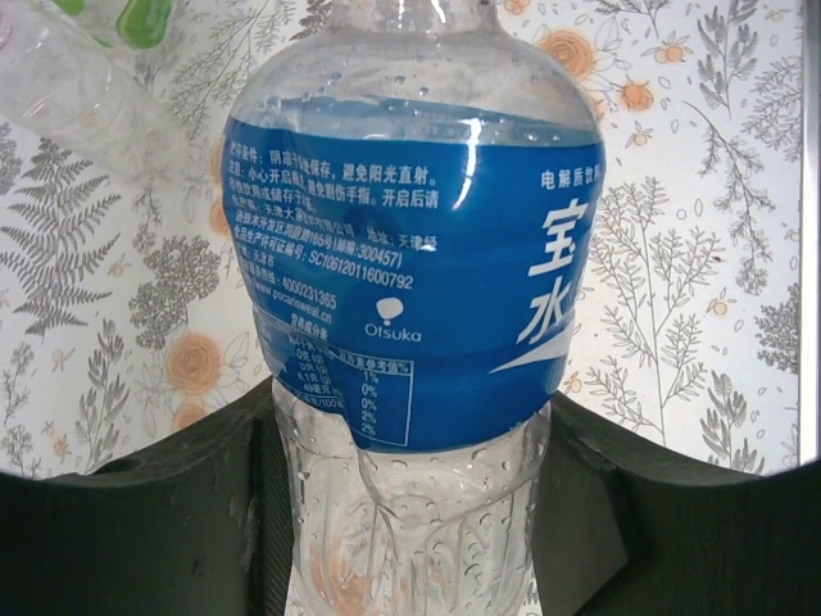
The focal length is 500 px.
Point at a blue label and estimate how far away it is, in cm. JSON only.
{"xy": [412, 268], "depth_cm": 6.3}
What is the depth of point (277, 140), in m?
0.07
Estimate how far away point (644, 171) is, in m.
0.32
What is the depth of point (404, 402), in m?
0.07
